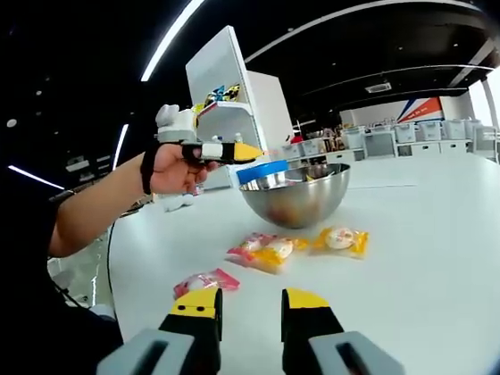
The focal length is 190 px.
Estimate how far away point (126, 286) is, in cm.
23.4
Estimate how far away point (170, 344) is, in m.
0.05
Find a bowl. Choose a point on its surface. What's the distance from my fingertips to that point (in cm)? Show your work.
Where the fingertips would meet: at (266, 275), depth: about 12.8 cm
Bowl: at (299, 197), depth: about 24.4 cm
Forward = object depth - fingertip depth = 24.4 - 12.8 = 11.6 cm
Right of the fingertips: about 5.3 cm
Down from the fingertips: about -5.7 cm
Total distance = sqrt(forward^2 + right^2 + down^2) = sqrt(11.6^2 + 5.3^2 + (-5.7)^2) = 14.0 cm
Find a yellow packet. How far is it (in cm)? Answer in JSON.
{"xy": [345, 242], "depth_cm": 20.6}
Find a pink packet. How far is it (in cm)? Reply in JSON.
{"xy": [213, 279], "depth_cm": 20.2}
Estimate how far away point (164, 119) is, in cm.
28.0
